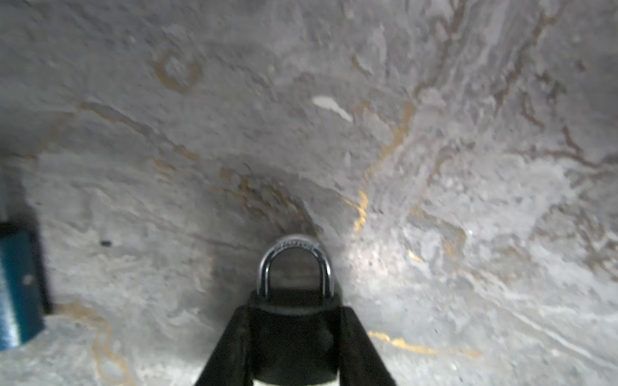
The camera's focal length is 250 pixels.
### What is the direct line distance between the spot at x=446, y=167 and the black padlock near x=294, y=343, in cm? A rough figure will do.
8 centimetres or so.

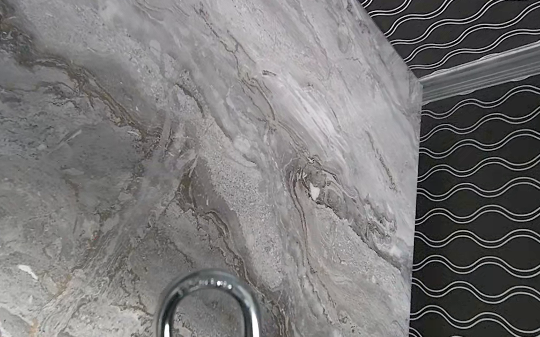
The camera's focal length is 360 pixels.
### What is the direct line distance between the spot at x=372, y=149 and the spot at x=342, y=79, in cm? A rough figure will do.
11 centimetres or so.

